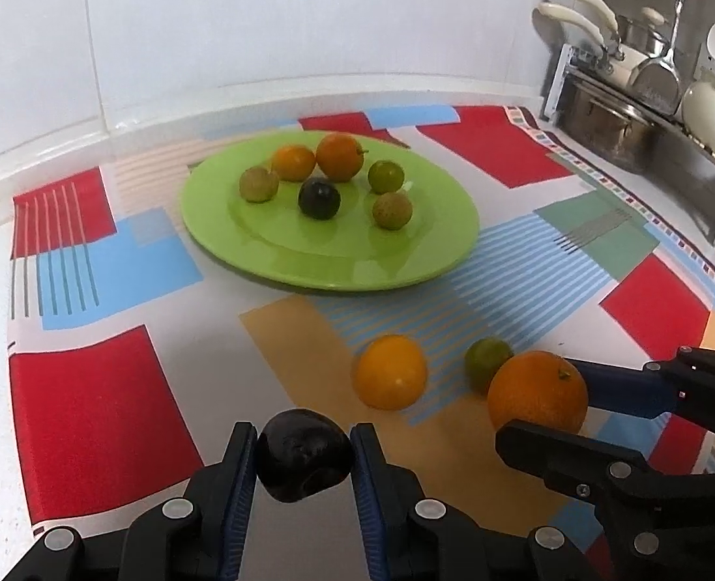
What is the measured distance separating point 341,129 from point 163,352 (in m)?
0.309

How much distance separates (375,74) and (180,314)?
1.243 ft

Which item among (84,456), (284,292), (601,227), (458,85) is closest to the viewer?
(84,456)

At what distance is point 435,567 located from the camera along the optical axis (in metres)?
0.063

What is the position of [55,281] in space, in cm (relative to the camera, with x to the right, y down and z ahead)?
(-19.2, -1.1, 20.4)

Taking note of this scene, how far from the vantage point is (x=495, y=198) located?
1.183 feet

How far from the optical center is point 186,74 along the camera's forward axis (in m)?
0.309

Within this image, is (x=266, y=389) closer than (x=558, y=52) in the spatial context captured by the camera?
Yes

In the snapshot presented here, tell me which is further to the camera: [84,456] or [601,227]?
[601,227]

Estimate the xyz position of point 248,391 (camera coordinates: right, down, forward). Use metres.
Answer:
(-0.051, 0.047, 0.179)

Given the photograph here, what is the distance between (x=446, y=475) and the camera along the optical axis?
16.2 centimetres

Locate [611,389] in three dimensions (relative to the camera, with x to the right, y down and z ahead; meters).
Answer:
(0.103, 0.036, 0.134)

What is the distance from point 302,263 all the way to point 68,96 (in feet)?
0.865

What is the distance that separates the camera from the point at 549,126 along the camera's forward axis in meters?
0.634

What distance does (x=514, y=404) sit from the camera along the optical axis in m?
0.131

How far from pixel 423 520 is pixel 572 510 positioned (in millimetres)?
136

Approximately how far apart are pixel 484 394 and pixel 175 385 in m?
0.155

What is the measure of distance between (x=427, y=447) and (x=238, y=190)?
22.4 cm

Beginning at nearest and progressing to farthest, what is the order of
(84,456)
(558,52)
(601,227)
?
(84,456)
(601,227)
(558,52)

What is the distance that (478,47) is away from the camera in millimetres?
494

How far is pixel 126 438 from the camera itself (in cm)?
14.7

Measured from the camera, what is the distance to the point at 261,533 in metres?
0.132

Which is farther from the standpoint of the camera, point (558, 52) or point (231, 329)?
point (558, 52)
